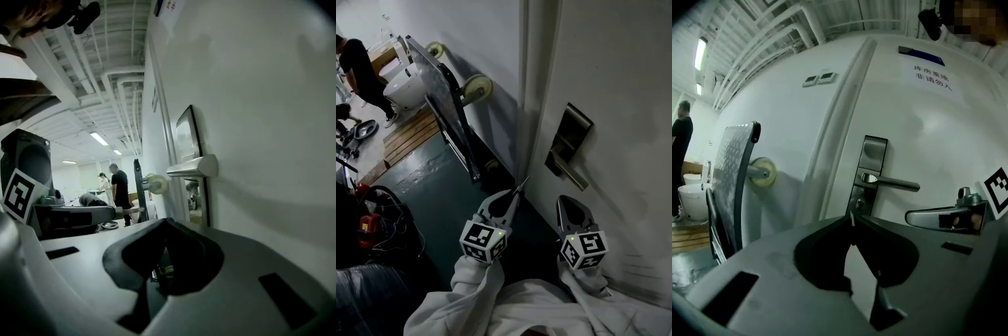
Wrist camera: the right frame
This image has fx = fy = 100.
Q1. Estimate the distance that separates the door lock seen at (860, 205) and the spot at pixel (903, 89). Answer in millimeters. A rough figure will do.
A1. ~433 millimeters

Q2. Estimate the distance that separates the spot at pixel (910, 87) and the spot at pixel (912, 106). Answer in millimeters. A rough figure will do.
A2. ~104 millimeters

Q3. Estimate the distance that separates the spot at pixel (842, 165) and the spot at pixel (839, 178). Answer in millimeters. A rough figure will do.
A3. ~41 millimeters

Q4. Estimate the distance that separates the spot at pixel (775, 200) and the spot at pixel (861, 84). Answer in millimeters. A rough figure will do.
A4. ~625 millimeters

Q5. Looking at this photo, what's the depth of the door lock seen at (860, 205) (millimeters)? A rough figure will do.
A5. ~255 millimeters

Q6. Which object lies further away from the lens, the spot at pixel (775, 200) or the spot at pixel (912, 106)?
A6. The spot at pixel (775, 200)

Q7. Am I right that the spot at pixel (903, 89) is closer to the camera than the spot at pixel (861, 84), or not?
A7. Yes

